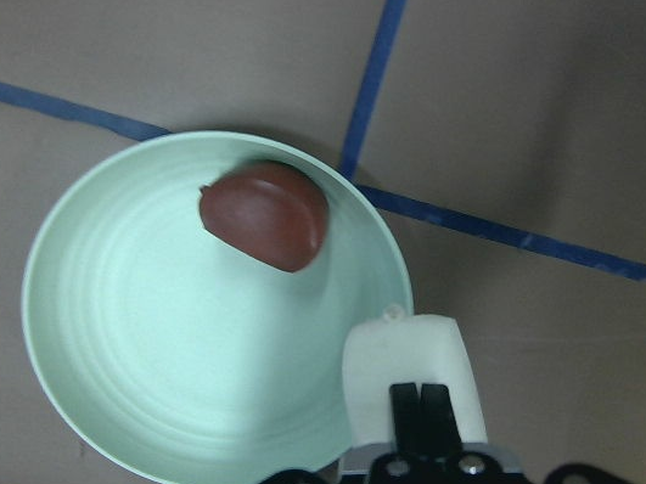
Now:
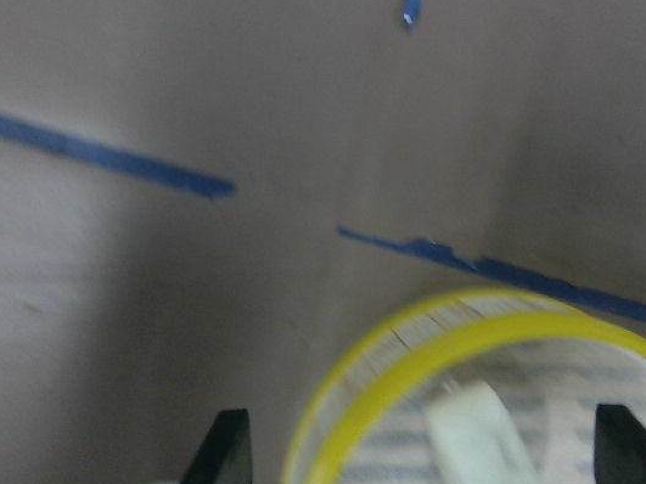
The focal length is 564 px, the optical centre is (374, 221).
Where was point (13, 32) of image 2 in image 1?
[497, 154]
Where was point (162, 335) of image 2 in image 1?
[590, 387]
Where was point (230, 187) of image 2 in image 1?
out of view
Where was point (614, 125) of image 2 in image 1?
out of view
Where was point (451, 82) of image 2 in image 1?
out of view
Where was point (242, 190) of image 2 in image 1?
out of view
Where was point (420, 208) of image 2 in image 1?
out of view
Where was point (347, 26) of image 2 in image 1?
out of view
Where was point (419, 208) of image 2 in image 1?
out of view
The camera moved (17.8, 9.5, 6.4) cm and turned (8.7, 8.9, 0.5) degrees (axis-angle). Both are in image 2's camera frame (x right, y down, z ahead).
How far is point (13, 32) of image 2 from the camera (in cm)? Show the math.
In image 1: (497, 154)
Lens distortion: small
Without the rotation = (497, 154) rotated by (-8.7, -8.9, -0.5) degrees = (407, 240)
Shift in x = 407 - 13 = 394 px
Pixels from centre = 407 - 374 = 33 px
Depth = (focal length × move right - pixels from centre × move ahead) / shift = (564 × 17.8 - 33 × 6.4) / 394 = (10039.2 - 211.2) / 394 = 9828 / 394 = 24.9 cm
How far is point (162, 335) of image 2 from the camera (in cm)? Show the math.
In image 1: (590, 387)
Lens distortion: small
Without the rotation = (590, 387) rotated by (-8.7, -8.9, -0.5) degrees = (505, 473)
Shift in x = 505 - 162 = 343 px
Pixels from centre = 505 - 374 = 131 px
Depth = (focal length × move right - pixels from centre × move ahead) / shift = (564 × 17.8 - 131 × 6.4) / 343 = (10039.2 - 838.4) / 343 = 9200.8 / 343 = 26.8 cm
